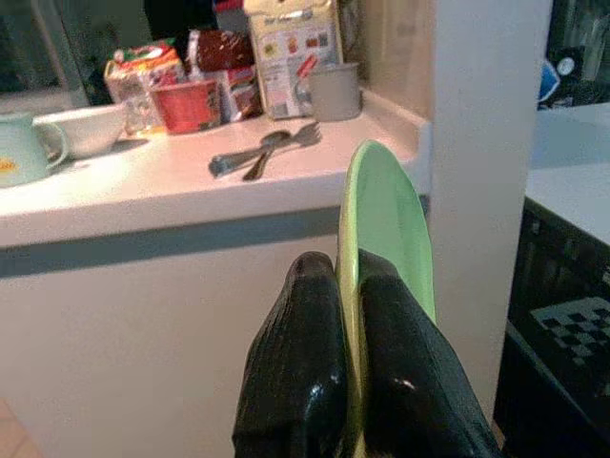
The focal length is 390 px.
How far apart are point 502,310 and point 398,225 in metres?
0.297

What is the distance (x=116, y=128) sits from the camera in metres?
0.605

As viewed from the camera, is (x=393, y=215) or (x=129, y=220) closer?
(x=393, y=215)

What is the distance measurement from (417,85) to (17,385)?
0.591m

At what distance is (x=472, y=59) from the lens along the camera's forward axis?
31.6 cm

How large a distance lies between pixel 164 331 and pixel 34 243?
16.4 centimetres

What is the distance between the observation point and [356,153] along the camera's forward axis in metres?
0.121

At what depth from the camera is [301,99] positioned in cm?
67.0

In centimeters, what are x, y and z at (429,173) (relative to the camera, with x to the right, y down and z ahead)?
(11.4, -5.3, 36.1)

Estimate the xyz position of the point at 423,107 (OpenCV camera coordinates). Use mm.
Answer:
(106, -112, 353)

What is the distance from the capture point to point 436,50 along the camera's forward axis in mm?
315

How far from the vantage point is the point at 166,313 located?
44.4cm

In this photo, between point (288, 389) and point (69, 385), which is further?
point (69, 385)

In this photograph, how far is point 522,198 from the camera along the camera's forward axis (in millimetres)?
372

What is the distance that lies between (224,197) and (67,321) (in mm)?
250

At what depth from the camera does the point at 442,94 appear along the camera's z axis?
0.330 metres

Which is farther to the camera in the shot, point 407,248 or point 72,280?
point 72,280
